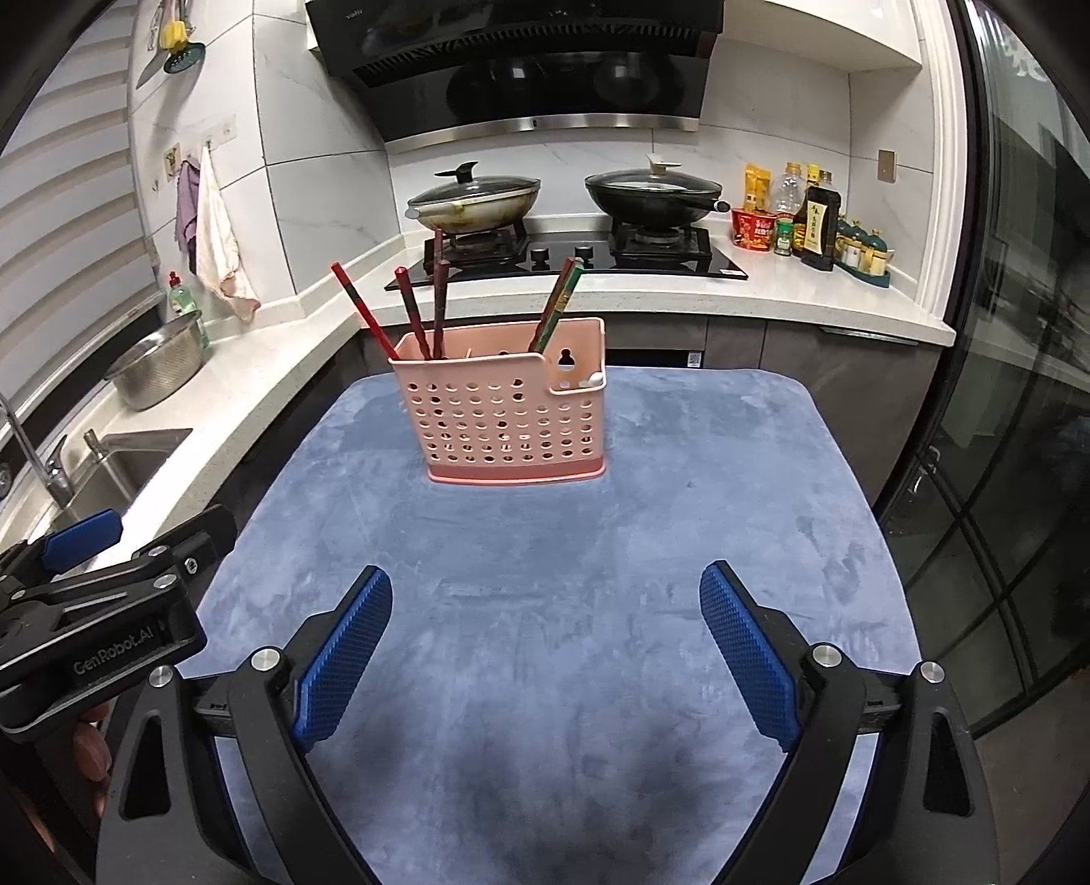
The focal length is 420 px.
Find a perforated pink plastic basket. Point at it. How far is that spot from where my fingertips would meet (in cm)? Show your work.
Where the fingertips would meet: at (551, 574), depth ~ 12.9 cm
Perforated pink plastic basket: at (497, 413), depth ~ 37.1 cm
Forward = object depth - fingertip depth = 37.1 - 12.9 = 24.2 cm
Right of the fingertips ~ -4.6 cm
Down from the fingertips ~ -7.6 cm
Total distance = sqrt(forward**2 + right**2 + down**2) = sqrt(24.2**2 + (-4.6)**2 + (-7.6)**2) = 25.8 cm
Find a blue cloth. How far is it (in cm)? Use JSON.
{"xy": [546, 717], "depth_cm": 25.2}
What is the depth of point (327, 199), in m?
0.761
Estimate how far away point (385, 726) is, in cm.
24.7
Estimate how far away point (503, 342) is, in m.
0.390
